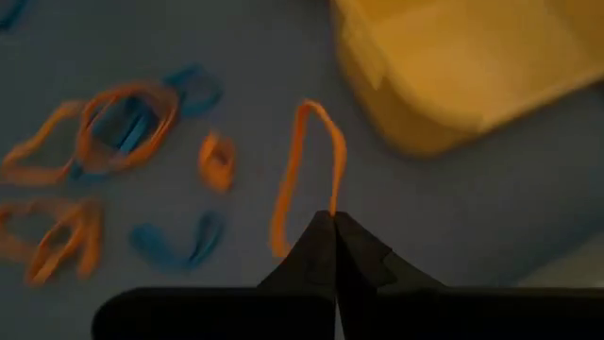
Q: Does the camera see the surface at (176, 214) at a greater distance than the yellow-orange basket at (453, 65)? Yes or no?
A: no
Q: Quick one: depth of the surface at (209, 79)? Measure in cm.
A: 24.5 centimetres
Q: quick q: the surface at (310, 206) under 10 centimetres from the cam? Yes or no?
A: no
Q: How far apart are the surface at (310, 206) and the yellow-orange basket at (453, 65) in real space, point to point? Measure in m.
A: 0.160 metres
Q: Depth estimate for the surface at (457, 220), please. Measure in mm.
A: 202 millimetres
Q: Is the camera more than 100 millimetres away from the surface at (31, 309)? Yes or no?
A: yes
